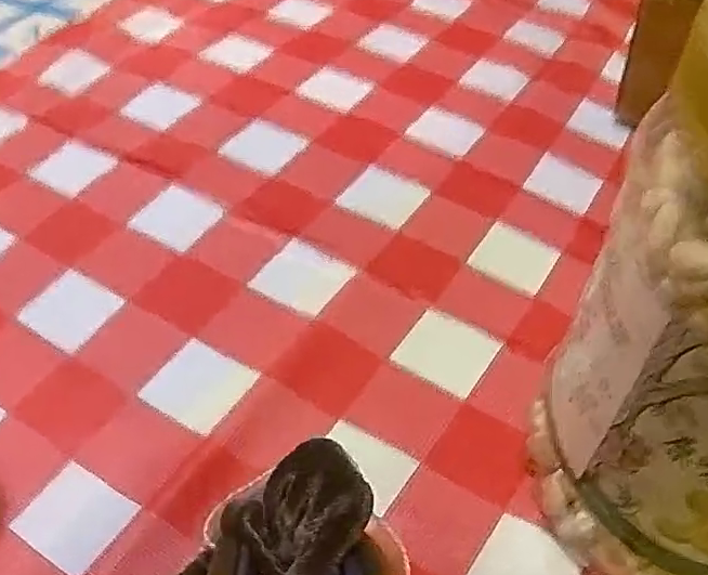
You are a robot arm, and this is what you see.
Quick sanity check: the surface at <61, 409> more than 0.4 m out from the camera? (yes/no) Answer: no
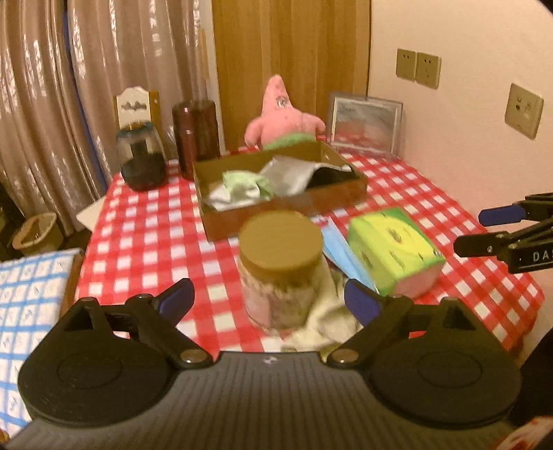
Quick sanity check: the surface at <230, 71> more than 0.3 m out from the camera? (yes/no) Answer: yes
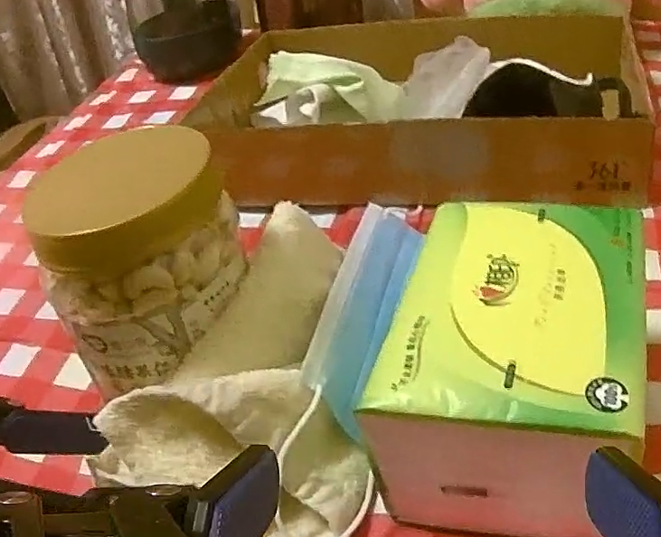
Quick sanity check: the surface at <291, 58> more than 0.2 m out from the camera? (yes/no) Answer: yes
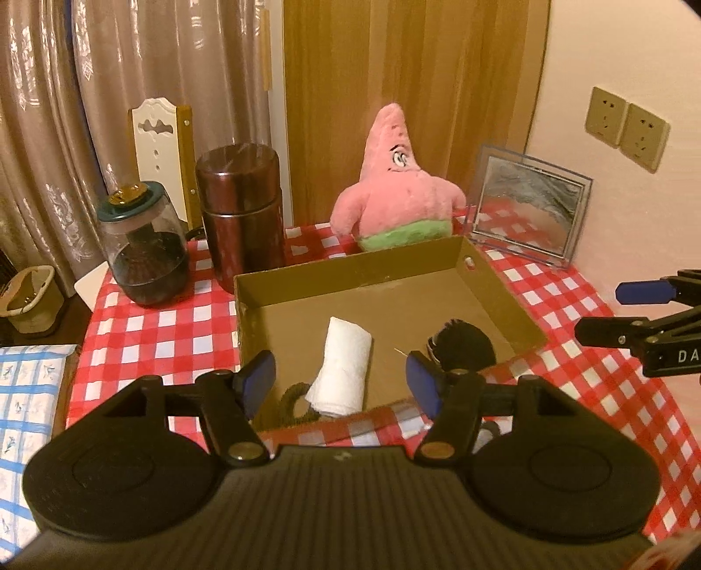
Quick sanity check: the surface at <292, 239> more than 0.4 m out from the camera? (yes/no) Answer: yes
